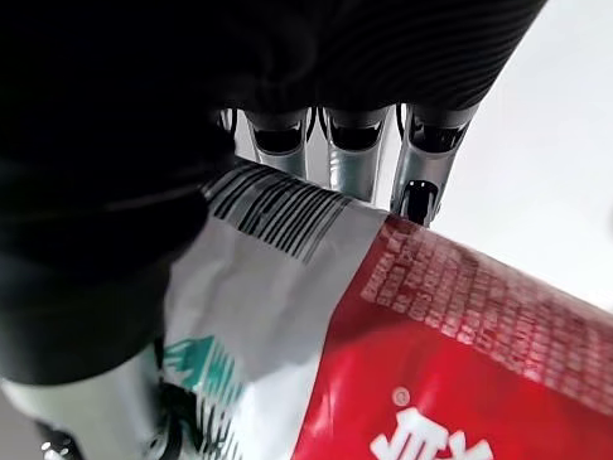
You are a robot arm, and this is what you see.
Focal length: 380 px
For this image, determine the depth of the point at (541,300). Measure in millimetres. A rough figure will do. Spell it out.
Eighty-two millimetres
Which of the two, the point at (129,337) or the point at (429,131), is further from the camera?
The point at (429,131)
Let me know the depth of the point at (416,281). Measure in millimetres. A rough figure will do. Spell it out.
Eighty-two millimetres
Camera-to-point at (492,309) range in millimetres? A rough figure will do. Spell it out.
Seventy-nine millimetres
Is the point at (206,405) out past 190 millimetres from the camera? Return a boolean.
False
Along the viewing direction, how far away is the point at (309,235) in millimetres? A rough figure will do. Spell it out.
Eighty-nine millimetres
